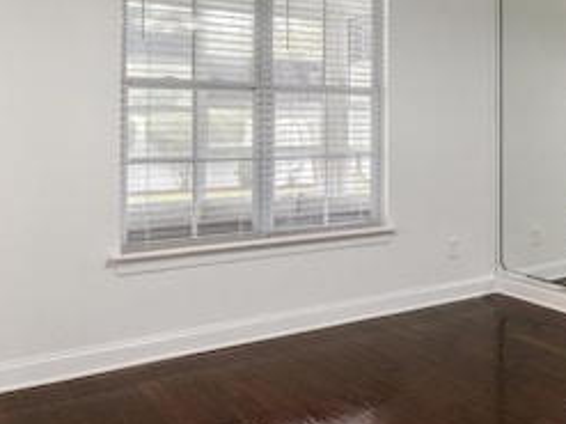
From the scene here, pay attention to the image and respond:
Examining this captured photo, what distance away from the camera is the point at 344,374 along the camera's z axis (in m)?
3.57

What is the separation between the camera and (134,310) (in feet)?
12.9

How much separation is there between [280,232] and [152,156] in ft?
2.86

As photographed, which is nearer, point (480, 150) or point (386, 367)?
point (386, 367)

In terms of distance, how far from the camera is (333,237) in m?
4.31

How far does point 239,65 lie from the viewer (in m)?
3.98

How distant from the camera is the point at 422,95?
4475 mm

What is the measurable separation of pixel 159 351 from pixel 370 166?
1643 millimetres

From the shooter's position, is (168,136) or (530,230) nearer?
(168,136)

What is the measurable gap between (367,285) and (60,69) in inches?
86.7

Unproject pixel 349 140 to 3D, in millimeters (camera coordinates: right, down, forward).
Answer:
(443, -467, 4344)

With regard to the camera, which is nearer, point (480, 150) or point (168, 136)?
point (168, 136)

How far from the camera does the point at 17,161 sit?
363 cm

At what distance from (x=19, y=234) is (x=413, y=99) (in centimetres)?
239

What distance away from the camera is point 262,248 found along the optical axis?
13.7 feet

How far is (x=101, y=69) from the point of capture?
12.2 ft

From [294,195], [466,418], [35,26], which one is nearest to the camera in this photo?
[466,418]

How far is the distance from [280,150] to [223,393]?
1.42 metres

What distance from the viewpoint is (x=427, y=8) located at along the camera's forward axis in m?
4.42

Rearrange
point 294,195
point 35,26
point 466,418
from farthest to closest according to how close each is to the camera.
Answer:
point 294,195
point 35,26
point 466,418

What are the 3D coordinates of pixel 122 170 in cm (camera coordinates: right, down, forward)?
(-80, -24, 384)

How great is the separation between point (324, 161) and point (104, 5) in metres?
1.53

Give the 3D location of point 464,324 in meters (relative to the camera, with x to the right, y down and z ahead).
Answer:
(1.16, 0.72, 4.23)
